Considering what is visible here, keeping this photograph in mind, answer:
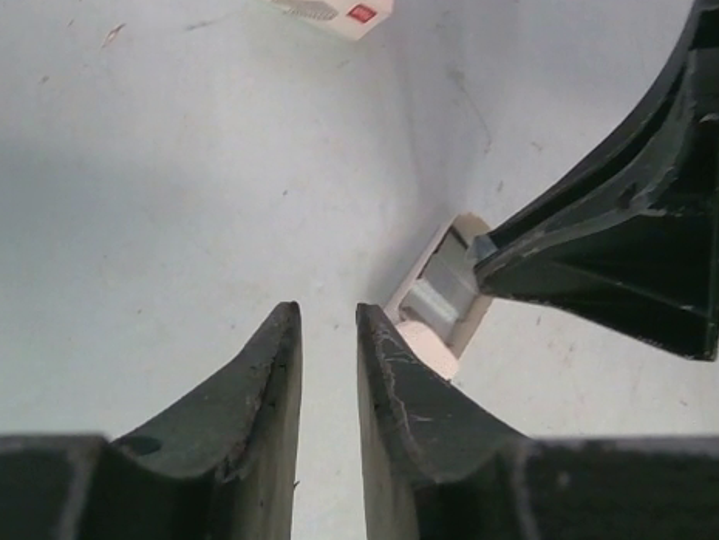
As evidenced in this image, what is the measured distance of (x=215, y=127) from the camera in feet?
0.71

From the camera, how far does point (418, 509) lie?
1.86 inches

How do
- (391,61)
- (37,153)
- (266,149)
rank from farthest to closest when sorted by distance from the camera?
(391,61)
(266,149)
(37,153)

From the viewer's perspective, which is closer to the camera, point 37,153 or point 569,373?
point 37,153

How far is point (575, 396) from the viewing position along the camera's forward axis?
31.2 cm

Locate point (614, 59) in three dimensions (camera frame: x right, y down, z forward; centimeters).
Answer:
(14.5, -12.0, 37.7)

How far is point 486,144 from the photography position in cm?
30.0

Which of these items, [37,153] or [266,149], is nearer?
[37,153]

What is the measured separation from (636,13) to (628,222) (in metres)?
0.28

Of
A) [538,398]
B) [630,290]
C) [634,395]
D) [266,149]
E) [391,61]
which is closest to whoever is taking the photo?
[630,290]

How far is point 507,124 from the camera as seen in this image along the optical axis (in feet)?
1.02

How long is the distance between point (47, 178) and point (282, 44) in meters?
0.10

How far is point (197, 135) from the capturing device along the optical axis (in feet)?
0.70

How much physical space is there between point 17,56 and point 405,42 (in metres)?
0.15

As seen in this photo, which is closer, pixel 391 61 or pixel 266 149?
pixel 266 149

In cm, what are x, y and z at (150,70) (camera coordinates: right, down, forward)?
(-6.7, -6.4, 20.7)

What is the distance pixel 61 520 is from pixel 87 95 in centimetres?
18.6

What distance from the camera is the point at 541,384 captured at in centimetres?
29.8

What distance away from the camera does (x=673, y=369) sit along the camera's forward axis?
364 millimetres

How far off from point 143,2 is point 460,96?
0.471 feet

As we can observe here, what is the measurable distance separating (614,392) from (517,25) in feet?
0.61

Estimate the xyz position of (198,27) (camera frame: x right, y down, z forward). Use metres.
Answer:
(-0.055, -0.082, 0.219)

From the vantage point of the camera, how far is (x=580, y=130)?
0.35 m
